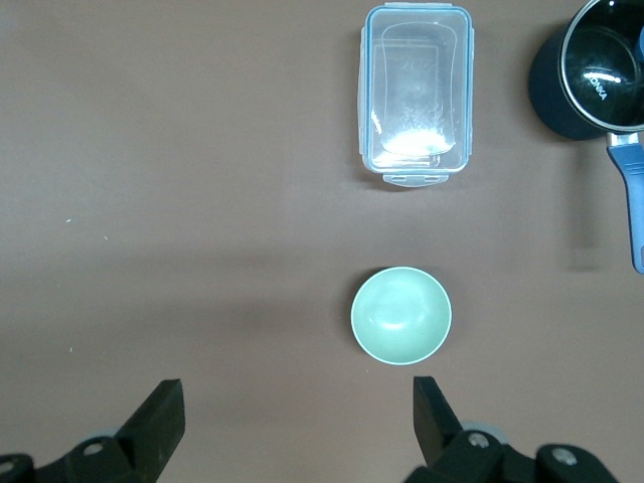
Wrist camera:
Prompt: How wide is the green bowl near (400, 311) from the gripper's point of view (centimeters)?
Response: It measures about 13.6 cm.

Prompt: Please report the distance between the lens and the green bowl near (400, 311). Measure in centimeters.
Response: 56.4 cm.

